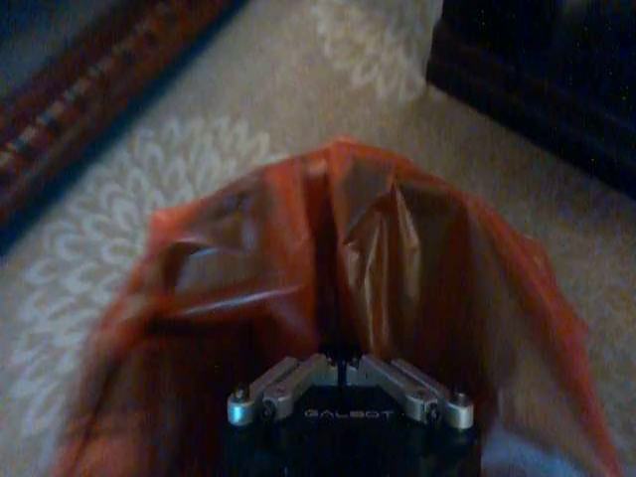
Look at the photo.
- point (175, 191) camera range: 52cm
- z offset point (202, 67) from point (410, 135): 11cm
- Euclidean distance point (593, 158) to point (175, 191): 61cm
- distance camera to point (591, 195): 44cm
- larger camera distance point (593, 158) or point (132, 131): Point (132, 131)
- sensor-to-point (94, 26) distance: 44cm
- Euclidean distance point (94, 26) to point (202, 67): 20cm
